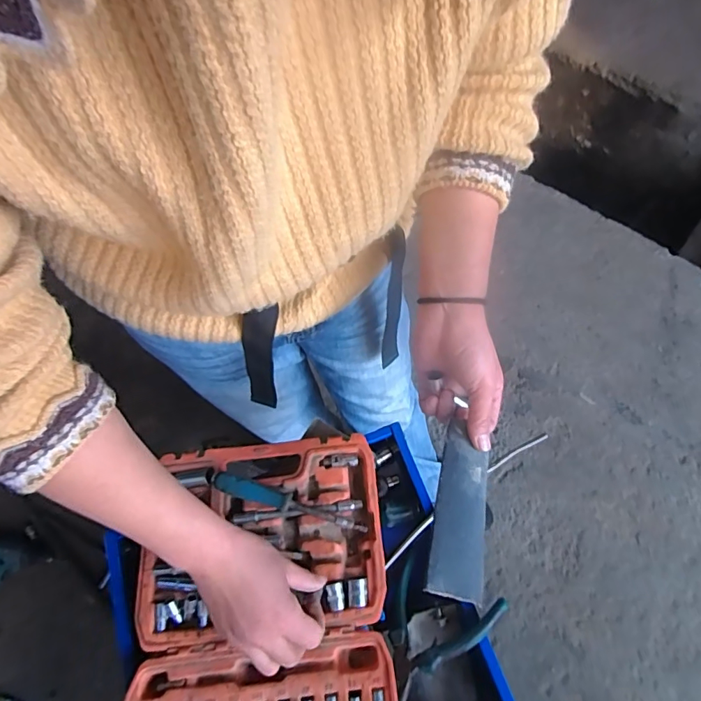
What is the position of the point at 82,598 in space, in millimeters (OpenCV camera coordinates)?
(-605, 567, 1140)

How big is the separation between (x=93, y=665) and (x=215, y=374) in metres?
0.90

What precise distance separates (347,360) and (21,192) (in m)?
0.46

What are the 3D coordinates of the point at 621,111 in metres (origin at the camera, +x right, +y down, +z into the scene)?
(1.243, -1.091, 2.051)

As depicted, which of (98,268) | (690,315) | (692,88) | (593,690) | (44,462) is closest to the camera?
(44,462)

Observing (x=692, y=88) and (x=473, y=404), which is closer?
(x=473, y=404)

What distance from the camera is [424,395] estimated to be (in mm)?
438

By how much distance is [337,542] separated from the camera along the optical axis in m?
0.50

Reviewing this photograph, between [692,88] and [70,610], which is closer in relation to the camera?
[70,610]

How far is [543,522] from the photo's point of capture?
1.13 meters

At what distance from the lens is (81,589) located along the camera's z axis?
1154 millimetres

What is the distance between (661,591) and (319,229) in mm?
1235

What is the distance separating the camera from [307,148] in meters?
0.25

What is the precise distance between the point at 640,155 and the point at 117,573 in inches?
97.51

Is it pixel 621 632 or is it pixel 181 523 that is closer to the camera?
pixel 181 523

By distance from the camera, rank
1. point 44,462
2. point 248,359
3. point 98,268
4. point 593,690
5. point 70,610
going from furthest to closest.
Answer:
point 70,610
point 593,690
point 248,359
point 98,268
point 44,462

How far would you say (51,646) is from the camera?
1.07m

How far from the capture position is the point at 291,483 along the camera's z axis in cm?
52.3

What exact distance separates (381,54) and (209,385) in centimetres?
47.9

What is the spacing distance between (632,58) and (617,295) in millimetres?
1272

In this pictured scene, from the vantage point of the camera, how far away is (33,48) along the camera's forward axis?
0.15m

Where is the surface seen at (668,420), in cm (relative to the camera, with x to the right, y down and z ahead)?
(88.1, 19.3, 122.8)

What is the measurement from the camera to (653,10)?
208.4 centimetres
